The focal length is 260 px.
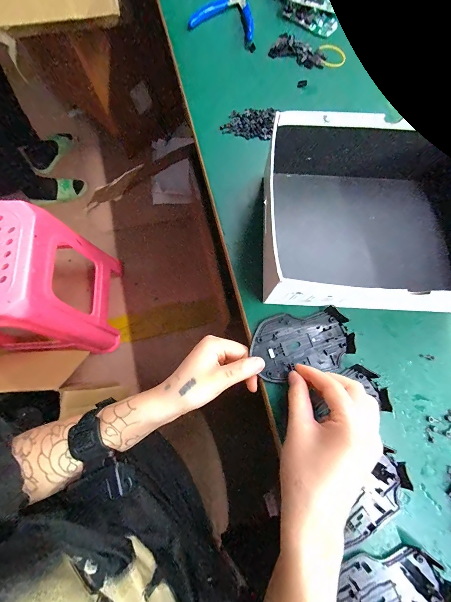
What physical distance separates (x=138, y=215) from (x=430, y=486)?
121.2 cm

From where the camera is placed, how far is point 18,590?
161 millimetres

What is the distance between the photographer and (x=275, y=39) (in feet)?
1.35

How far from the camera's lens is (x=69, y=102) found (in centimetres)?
105.9

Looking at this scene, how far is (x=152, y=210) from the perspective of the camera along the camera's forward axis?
44.83 inches

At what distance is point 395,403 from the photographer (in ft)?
0.92

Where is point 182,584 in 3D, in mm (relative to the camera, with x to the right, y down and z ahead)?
(-49, 325, 293)

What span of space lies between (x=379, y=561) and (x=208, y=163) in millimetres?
490

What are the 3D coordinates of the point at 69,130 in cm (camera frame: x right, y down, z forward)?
(-69.6, -75.9, 114.0)

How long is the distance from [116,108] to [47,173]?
476 mm

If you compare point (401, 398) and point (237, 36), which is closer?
point (401, 398)

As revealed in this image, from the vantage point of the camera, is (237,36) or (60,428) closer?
(60,428)

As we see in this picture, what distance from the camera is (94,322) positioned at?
837 mm

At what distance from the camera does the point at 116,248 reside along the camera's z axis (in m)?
1.14

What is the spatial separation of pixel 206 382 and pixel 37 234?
0.61m

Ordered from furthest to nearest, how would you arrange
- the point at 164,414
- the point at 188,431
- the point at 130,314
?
the point at 130,314
the point at 188,431
the point at 164,414

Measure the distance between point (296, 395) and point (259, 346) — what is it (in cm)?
6.9

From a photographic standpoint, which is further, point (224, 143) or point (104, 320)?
point (104, 320)

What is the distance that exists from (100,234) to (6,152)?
0.56 metres

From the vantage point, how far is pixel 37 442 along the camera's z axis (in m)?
0.28

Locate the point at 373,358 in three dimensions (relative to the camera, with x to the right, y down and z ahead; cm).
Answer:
(16.7, 6.5, 28.9)

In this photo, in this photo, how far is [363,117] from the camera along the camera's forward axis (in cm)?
27.0

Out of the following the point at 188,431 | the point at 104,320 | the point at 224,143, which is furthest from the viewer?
the point at 104,320
